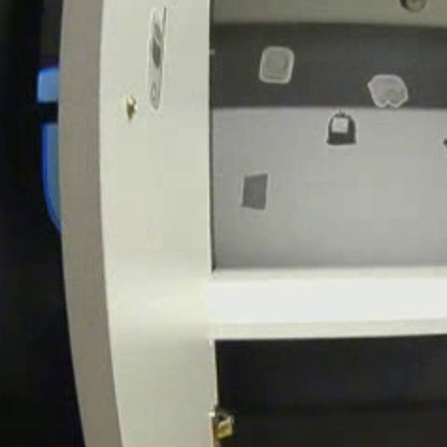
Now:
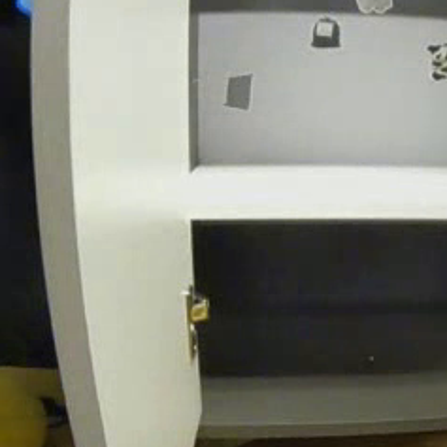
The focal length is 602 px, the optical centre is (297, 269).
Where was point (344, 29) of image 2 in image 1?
[359, 124]
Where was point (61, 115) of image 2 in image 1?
[93, 282]
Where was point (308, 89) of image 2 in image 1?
[325, 188]
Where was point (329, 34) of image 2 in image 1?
[344, 130]
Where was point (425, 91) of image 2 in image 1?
[441, 187]
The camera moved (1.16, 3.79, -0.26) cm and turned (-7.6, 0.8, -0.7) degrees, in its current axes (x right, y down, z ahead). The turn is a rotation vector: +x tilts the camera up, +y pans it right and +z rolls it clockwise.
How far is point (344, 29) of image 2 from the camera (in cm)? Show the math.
Same point in image 1: (359, 124)
Lens distortion: too large to triangulate
Depth ≈ 66.4 cm
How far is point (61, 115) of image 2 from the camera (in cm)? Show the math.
Same point in image 1: (93, 282)
Lens distortion: too large to triangulate
Depth ≈ 18.5 cm
